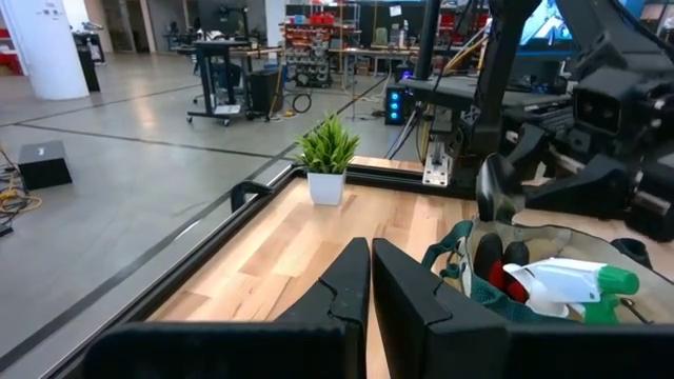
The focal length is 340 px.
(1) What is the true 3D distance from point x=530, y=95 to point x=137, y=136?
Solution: 3.98 m
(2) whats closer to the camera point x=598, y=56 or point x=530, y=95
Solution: point x=598, y=56
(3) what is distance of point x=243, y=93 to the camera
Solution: 4.42 m
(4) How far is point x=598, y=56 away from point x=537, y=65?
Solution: 0.75 m
